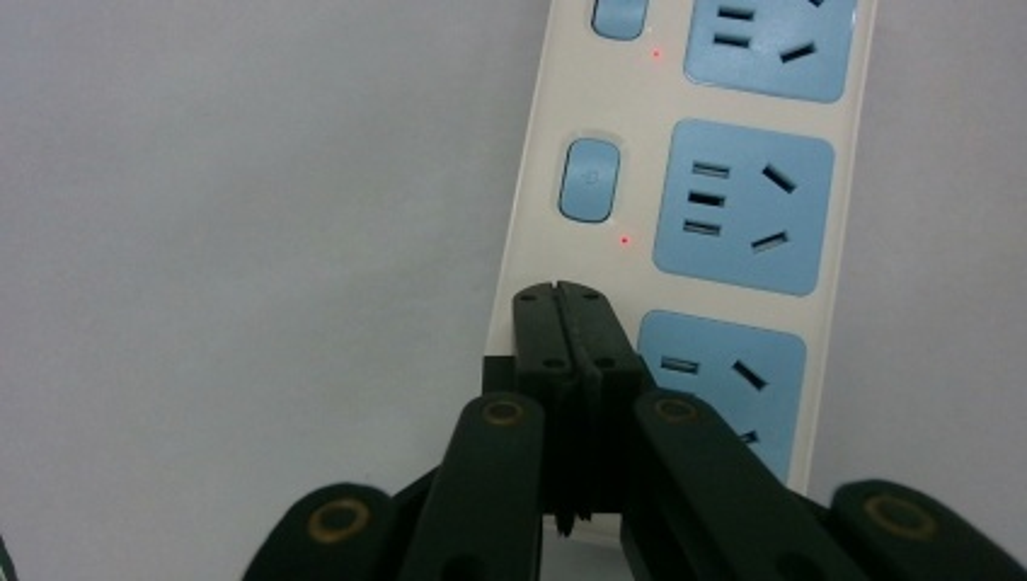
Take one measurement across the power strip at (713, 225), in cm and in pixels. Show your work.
Actual span ≈ 6.9 cm
Edges: (517, 195), (838, 245)
Apparent span = √((838 - 517)² + (245 - 195)²) = 325 px
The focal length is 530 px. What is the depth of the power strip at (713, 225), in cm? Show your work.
Depth = focal length × actual span / apparent span = 530 × 6.9 / 325 = 11.3 cm
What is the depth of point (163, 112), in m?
0.153
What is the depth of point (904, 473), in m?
0.134
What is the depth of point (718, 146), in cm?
11.3
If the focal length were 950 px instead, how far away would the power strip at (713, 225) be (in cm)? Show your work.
Depth = focal length × actual span / apparent span = 950 × 6.9 / 325 = 20.2 cm
